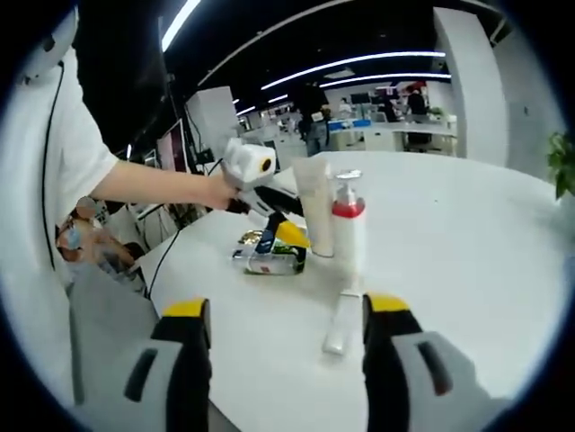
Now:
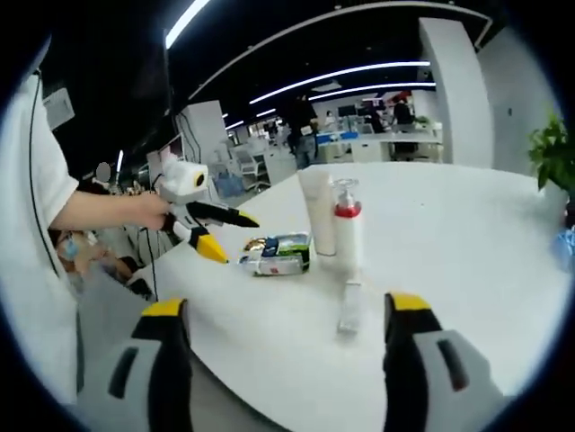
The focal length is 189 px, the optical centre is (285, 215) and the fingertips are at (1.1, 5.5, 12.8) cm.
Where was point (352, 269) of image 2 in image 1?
[350, 273]
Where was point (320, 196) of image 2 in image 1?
[317, 189]
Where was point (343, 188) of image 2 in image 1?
[343, 182]
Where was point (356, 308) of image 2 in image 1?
[349, 323]
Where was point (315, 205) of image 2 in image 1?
[312, 199]
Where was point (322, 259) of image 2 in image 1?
[318, 260]
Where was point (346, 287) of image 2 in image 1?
[341, 297]
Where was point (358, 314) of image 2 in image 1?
[350, 330]
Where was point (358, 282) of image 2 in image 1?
[355, 292]
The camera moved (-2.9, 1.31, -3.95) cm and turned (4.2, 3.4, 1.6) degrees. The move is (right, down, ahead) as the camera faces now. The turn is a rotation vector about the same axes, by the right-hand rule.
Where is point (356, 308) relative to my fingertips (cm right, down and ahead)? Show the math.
Same point in image 1: (349, 323)
Lens distortion: too large to triangulate
Estimated depth ≈ 21.7 cm
Right of the camera ≈ 9.4 cm
Down from the camera ≈ 12.3 cm
From the fingertips = (right, down, depth) - fingertips = (9.4, 12.3, 21.7) - (1.1, 5.5, 12.8) = (8.3, 6.8, 8.9) cm
Is that point where the fingertips would close? no
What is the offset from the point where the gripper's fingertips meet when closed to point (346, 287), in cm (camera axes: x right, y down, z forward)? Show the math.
Same point in image 1: (341, 297)
Lens distortion: small
With the camera's turn undone = (341, 297) rotated by (-4.2, -3.4, -1.6) degrees = (333, 311)
Shift in y = 311 - 287 = 24 px
Pixels from centre = 311 - 215 = 96 px
Depth = (focal length · move down - pixels from centre · move ahead) / shift = (189 · 1.31 - 96 · (-3.95)) / 24 = (247.59 - (-379.2)) / 24 = 626.79 / 24 = 26.1 cm
Right of the camera ≈ 9.2 cm
Down from the camera ≈ 10.9 cm
From the fingertips = (right, down, depth) - fingertips = (9.2, 10.9, 26.1) - (1.1, 5.5, 12.8) = (8.1, 5.4, 13.3) cm
Is that point where the fingertips would close? no
